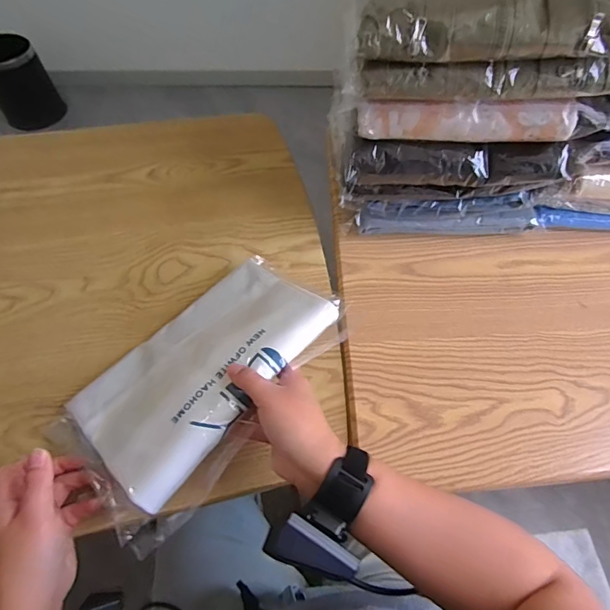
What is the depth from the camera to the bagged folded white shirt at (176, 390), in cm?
42.7
